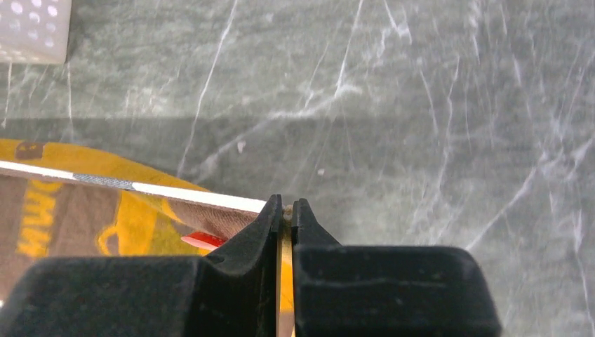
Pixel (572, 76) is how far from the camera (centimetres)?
I'd say 24.2 centimetres.
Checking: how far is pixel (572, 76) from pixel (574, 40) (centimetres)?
I'd say 2.9 centimetres.
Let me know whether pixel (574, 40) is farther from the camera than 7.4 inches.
Yep
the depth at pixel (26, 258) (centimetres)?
About 30.0 centimetres from the camera.
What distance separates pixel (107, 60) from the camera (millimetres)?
Around 300 millimetres.
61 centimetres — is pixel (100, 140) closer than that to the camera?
Yep
